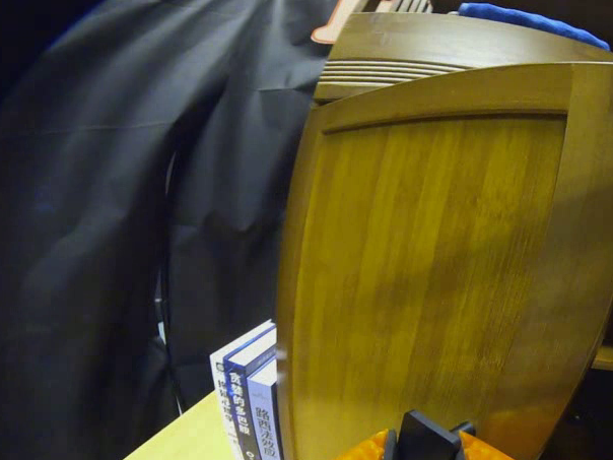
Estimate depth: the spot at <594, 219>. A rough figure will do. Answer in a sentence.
The estimated depth of the spot at <594, 219> from the camera is 8 centimetres.
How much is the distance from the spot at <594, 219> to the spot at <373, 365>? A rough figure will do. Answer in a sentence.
In the real scene, the spot at <594, 219> and the spot at <373, 365> are separated by 16 centimetres, point to point.
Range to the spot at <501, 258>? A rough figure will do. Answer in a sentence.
The spot at <501, 258> has a depth from the camera of 12 centimetres.
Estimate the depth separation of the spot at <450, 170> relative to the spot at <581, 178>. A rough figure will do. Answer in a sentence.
In this image, the spot at <450, 170> is behind the spot at <581, 178> by roughly 6 centimetres.
